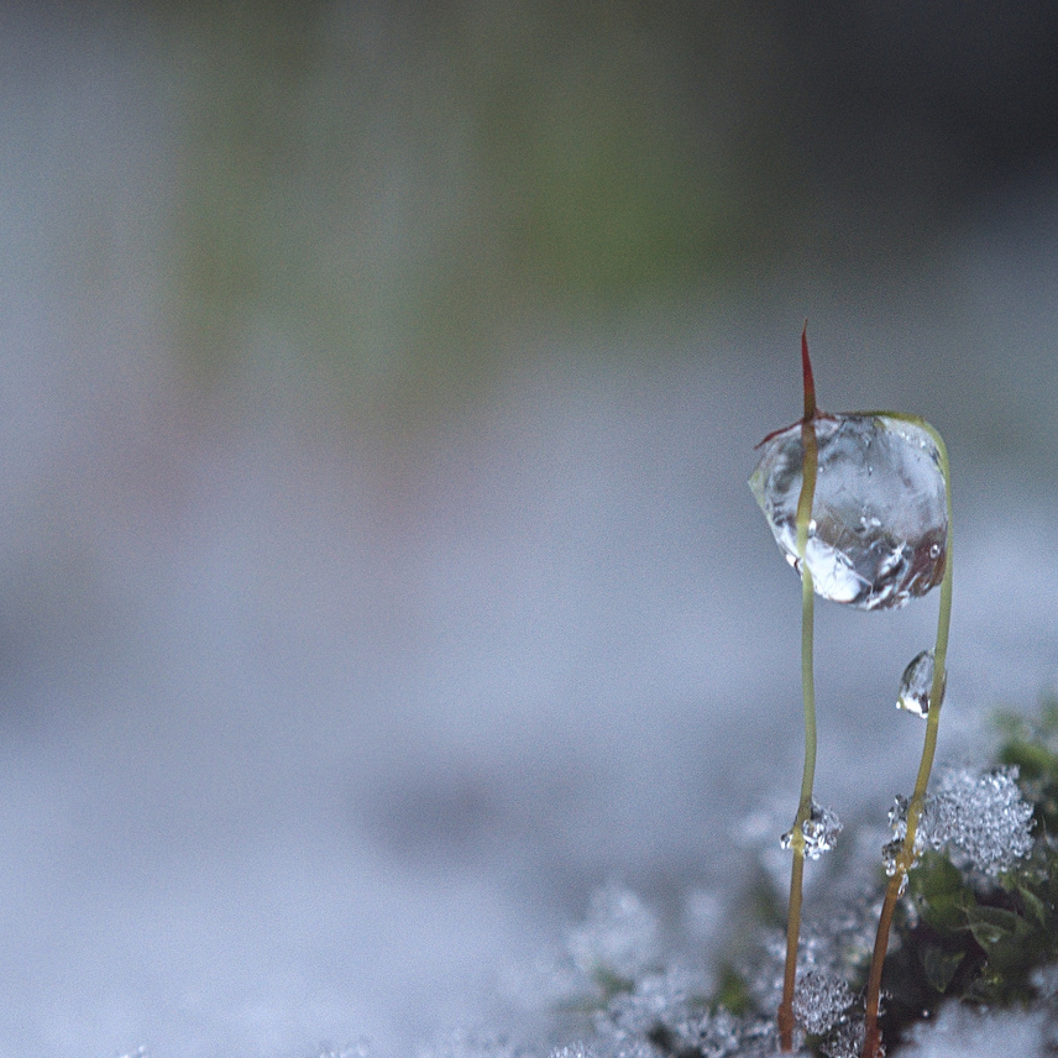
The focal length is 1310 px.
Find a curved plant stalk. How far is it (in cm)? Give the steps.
Pixel: (808, 727)
Endpoints: (790, 1047), (808, 324)
Span in the image = √((808 - 790)² + (1047 - 324)²) = 723 px
Real span ≈ 1.5 cm
Depth = focal length × real span / span in the image = 1310 × 1.5 / 723 = 2.7 cm
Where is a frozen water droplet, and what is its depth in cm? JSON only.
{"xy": [859, 506], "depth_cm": 2.8}
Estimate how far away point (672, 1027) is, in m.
0.033
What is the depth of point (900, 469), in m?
0.028
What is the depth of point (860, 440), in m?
0.029
